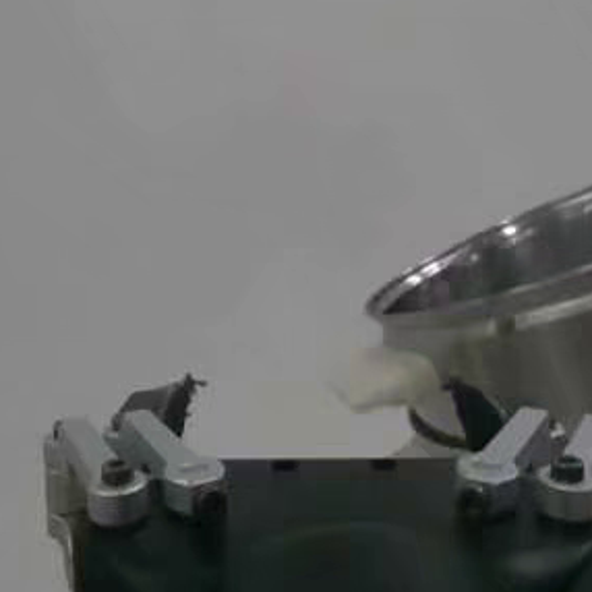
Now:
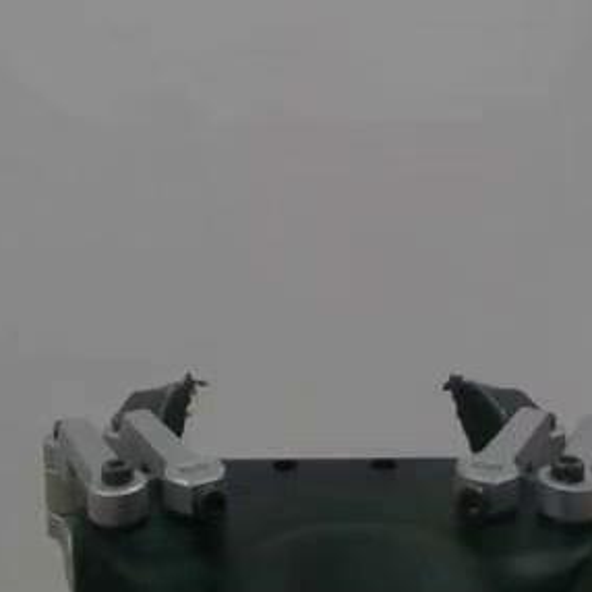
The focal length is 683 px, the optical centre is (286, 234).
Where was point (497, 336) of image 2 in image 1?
[368, 199]
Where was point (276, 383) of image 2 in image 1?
[154, 241]
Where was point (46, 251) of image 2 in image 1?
out of view
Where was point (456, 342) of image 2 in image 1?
[329, 204]
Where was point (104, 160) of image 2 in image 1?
out of view
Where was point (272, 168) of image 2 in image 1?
[148, 26]
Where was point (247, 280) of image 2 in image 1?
[124, 138]
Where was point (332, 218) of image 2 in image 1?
[209, 79]
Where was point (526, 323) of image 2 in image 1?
[396, 187]
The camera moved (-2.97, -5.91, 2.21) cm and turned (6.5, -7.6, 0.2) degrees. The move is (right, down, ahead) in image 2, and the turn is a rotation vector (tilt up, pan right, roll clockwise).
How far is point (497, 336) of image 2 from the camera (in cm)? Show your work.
In image 1: (368, 199)
Lens distortion: small
Without the rotation = (368, 199) rotated by (-6.5, 7.6, -0.2) degrees = (462, 276)
Parallax in y = 276 − 336 = -60 px
Pixels from centre = 276 − 234 = 42 px
Depth = (focal length × move down − pixels from centre × move ahead) / parallax = (683 × (-5.91) − 42 × 2.21) / (-60) = (-4036.53 − 92.82) / (-60) = -4129.35 / (-60) = 68.8 cm
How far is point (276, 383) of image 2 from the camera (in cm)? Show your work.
In image 1: (154, 241)
Lens distortion: small
Without the rotation = (154, 241) rotated by (-6.5, 7.6, -0.2) degrees = (246, 319)
Parallax in y = 319 − 383 = -64 px
Pixels from centre = 319 − 234 = 85 px
Depth = (focal length × move down − pixels from centre × move ahead) / parallax = (683 × (-5.91) − 85 × 2.21) / (-64) = (-4036.53 − 187.85) / (-64) = -4224.38 / (-64) = 66.0 cm
